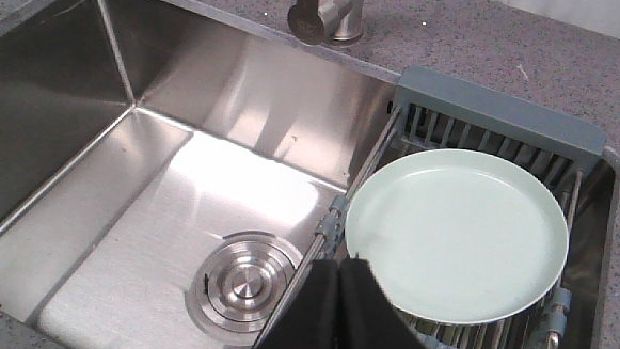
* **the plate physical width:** 0.178 m
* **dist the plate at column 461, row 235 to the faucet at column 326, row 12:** 0.232 m
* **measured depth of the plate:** 0.458 m
